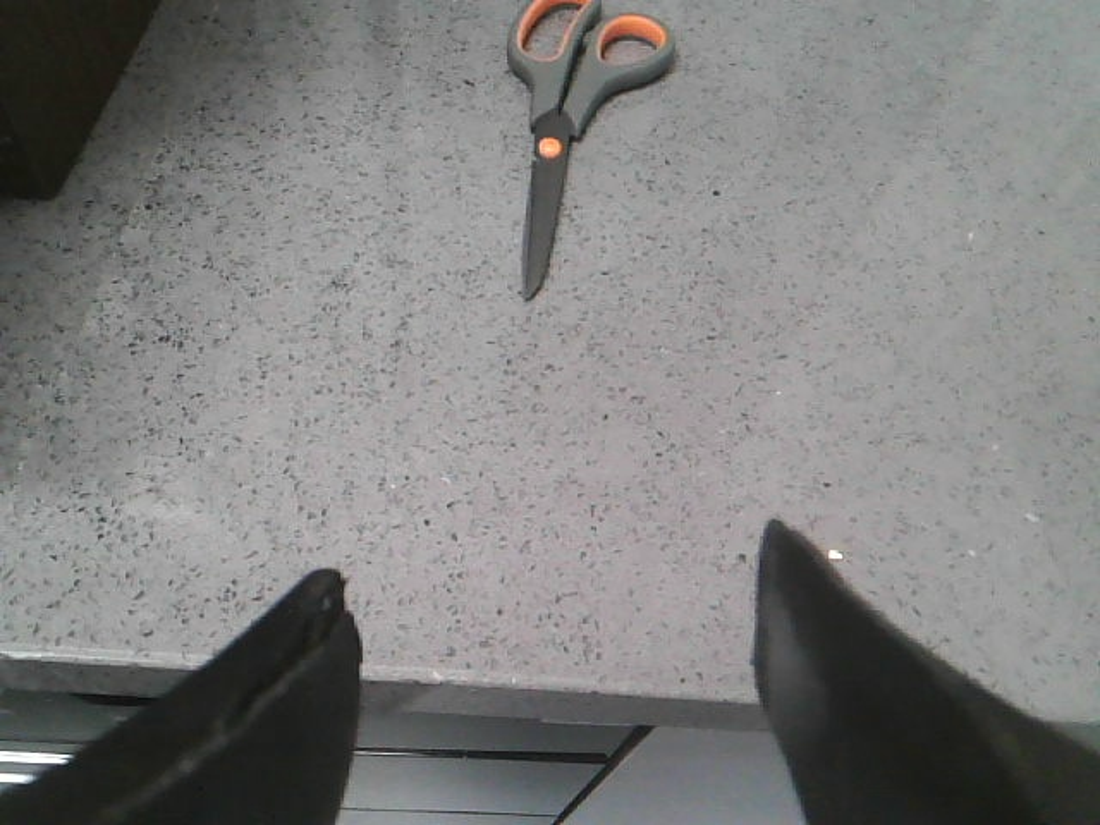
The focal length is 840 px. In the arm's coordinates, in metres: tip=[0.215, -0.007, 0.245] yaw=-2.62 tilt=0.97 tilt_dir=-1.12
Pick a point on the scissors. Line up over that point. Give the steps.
Scissors: at (571, 81)
Where the gripper would land: (518, 808)
Offset right in the picture ≈ 0.023 m
Offset up in the picture ≈ 0.306 m
Picture right, in the arm's axes = (cos(yaw), sin(yaw)) = (cos(-2.62), sin(-2.62)) = (-0.867, -0.498)
Picture up, in the arm's axes = (-sin(yaw), cos(yaw)) = (0.498, -0.867)
Move = offset right * picture right + offset up * picture up = 0.023 * (-0.867, -0.498) + 0.306 * (0.498, -0.867) = (0.132, -0.277) m
Target = tip + move = (0.215, -0.007) + (0.132, -0.277) = (0.347, -0.284) m
Length of the move = sqrt(0.132^2 + (-0.277)^2) = 0.307 m
Already lined up (within 0.02 m)? 0.307 >= 0.02, so no
